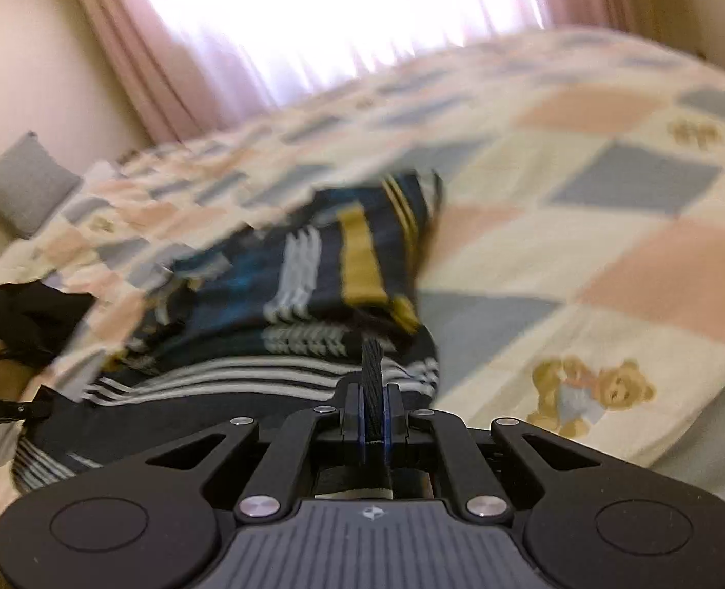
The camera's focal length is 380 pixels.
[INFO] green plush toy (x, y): Can't see any green plush toy.
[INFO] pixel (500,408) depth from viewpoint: 0.207 m.
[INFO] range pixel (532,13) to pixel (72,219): 1.986 m.
